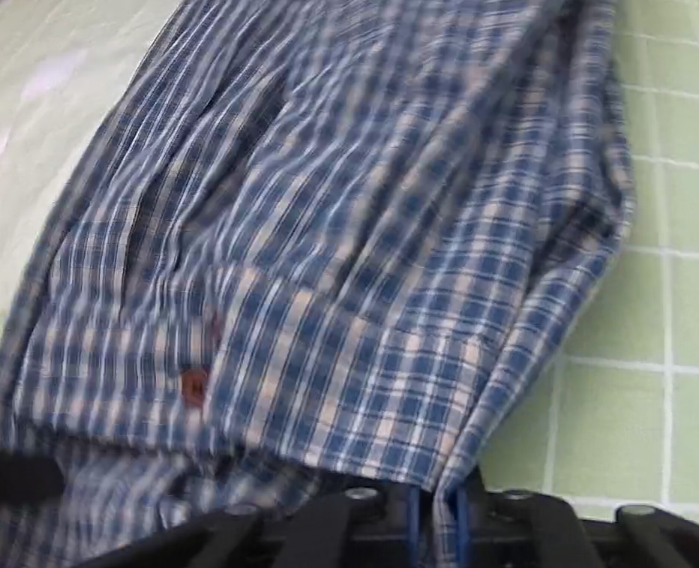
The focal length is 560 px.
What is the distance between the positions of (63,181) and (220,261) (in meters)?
0.16

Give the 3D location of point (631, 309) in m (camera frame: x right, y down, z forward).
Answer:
(0.092, 0.007, 0.168)

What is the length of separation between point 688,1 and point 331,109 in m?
0.22

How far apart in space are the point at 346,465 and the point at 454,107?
11.9cm

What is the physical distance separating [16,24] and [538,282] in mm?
565

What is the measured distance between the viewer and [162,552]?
0.249ft

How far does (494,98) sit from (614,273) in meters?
0.07

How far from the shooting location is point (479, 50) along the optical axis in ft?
0.61

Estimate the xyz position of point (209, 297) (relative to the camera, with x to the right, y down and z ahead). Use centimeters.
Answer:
(-4.6, 0.4, 17.9)

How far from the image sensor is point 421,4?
0.719 feet

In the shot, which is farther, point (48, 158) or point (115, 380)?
point (48, 158)

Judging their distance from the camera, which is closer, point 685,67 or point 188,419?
point 188,419

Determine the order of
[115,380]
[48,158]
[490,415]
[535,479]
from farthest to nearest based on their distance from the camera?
[48,158] > [115,380] > [535,479] > [490,415]

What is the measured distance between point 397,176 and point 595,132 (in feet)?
0.24

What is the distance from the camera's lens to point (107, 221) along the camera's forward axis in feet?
0.68

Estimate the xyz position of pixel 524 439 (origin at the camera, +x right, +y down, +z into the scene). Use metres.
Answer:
(0.051, 0.046, 0.156)

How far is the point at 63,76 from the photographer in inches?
13.55

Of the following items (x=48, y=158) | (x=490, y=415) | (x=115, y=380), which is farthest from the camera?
(x=48, y=158)

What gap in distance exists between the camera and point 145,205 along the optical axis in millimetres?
209

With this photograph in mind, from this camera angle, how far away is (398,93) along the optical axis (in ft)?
0.65

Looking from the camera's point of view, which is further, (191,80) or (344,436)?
(191,80)

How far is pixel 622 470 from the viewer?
0.14 metres

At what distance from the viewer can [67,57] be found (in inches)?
14.16
